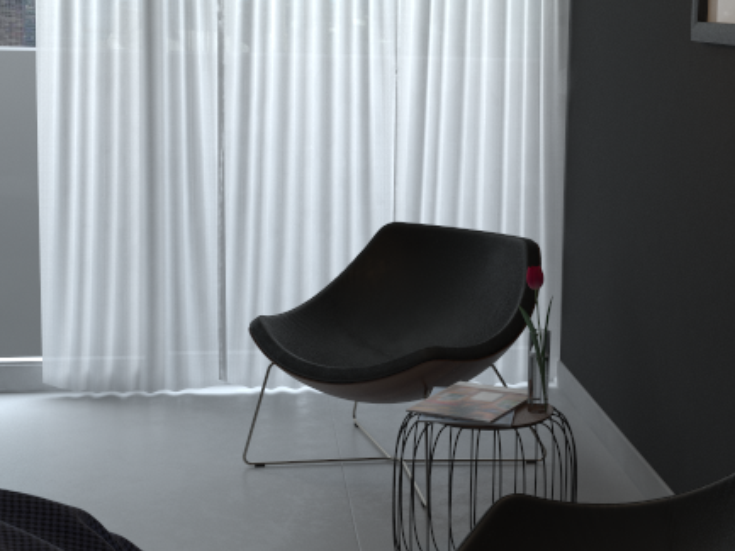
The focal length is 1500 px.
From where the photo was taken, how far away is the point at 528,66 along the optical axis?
538cm

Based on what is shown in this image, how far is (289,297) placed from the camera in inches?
215

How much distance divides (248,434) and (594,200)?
1380mm

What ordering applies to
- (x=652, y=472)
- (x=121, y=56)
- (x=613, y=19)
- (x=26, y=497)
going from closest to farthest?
(x=26, y=497), (x=652, y=472), (x=613, y=19), (x=121, y=56)

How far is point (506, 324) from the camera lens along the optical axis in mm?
4424

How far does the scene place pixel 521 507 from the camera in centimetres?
293

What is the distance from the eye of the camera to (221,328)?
545 centimetres

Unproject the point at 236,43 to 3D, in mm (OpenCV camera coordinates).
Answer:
(-453, -815, 5310)

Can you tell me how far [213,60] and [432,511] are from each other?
1.89 m

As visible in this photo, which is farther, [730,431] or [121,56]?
[121,56]

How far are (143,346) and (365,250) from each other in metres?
0.99

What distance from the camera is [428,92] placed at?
5.39m

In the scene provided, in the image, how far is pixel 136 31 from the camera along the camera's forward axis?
17.3 ft

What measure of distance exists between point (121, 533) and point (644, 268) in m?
1.63

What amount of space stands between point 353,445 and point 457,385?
110 centimetres

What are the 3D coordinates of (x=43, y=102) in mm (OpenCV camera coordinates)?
(-1094, -593, 5253)

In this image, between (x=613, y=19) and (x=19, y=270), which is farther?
(x=19, y=270)

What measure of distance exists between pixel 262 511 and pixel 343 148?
5.19 feet

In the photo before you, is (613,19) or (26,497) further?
(613,19)

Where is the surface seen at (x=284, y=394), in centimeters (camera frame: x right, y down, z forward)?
(-29, 42, 548)

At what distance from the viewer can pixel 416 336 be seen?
479 centimetres

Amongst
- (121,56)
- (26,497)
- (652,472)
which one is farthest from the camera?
(121,56)

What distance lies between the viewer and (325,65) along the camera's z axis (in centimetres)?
527
